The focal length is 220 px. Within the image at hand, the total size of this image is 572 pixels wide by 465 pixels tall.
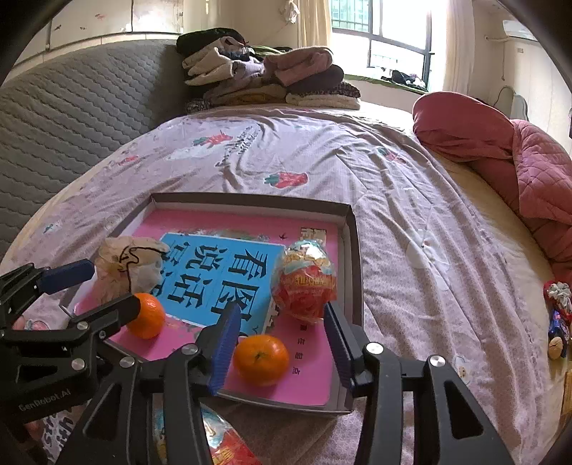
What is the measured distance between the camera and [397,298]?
194 millimetres

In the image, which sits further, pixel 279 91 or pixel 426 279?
pixel 279 91

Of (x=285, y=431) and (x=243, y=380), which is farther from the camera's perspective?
(x=243, y=380)

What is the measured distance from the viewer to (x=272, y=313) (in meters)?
0.19

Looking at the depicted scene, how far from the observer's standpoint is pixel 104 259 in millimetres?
178

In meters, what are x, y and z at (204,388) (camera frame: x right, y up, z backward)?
(-0.028, -0.048, -0.062)

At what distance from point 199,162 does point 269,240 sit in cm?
29.2

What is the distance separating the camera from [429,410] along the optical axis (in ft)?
0.15

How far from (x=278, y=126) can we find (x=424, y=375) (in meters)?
0.65

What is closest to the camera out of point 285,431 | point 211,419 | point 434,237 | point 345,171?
point 211,419

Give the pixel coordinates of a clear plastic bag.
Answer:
(304, 283)

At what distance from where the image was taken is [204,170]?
393 mm

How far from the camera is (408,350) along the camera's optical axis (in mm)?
152

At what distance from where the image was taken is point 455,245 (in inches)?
9.40

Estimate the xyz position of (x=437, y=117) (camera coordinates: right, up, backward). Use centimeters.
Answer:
(49.6, 42.7, -47.9)

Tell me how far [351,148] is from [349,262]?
0.36 metres

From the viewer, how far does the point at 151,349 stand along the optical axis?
155mm

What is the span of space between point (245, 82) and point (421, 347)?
1312 mm
